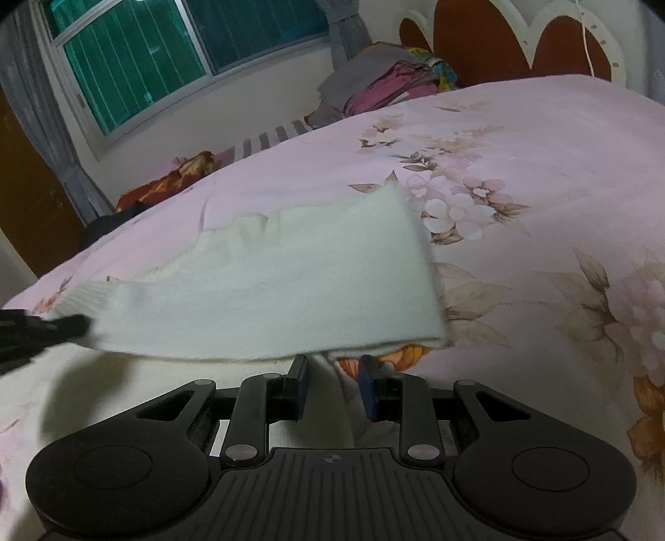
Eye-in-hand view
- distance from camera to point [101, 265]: 0.35 m.
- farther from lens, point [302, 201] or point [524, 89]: Point [524, 89].
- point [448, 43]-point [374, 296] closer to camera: Point [374, 296].
